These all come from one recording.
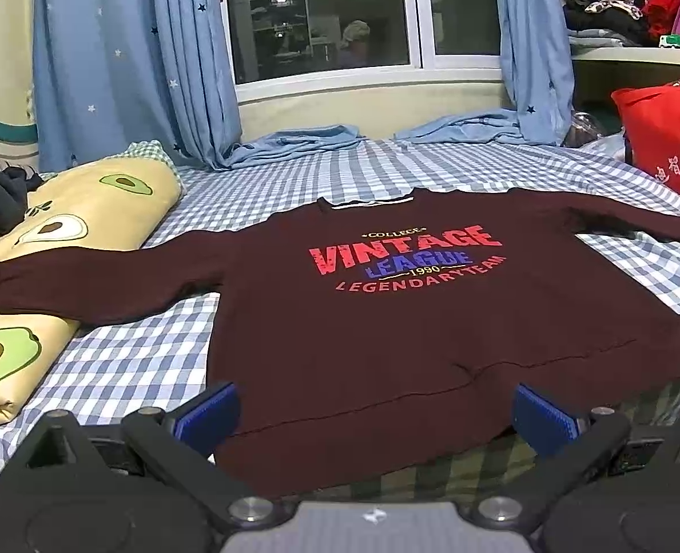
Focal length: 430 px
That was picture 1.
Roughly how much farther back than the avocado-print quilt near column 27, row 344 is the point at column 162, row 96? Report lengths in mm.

1085 mm

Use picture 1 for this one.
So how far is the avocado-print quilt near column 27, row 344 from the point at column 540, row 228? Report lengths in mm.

672 mm

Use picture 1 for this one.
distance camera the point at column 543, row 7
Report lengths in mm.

1231 mm

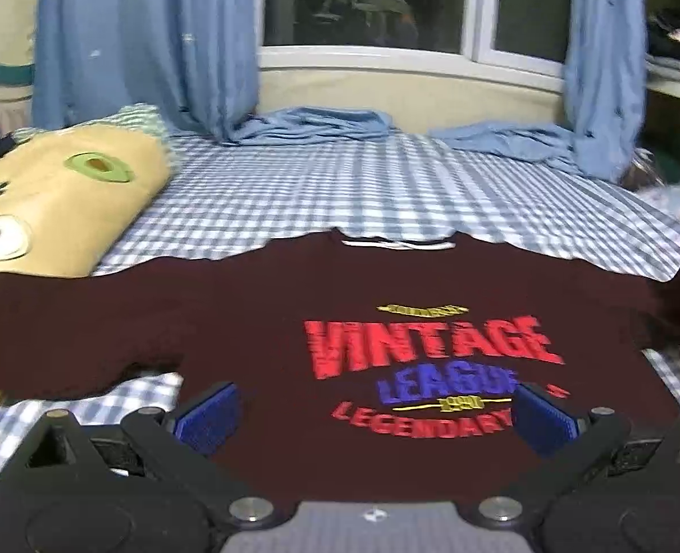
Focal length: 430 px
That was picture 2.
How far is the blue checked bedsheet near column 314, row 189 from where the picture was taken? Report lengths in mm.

821 mm

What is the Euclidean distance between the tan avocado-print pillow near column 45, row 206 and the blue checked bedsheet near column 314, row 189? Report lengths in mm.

500 mm

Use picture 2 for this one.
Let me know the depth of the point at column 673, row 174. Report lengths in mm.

982 mm

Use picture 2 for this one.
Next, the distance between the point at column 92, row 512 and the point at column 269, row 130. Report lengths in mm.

1381 mm

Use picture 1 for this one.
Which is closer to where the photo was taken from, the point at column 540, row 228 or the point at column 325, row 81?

the point at column 540, row 228

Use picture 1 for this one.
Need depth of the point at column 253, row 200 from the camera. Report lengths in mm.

964 mm

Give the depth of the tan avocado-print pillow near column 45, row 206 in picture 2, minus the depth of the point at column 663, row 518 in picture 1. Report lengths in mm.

478 mm

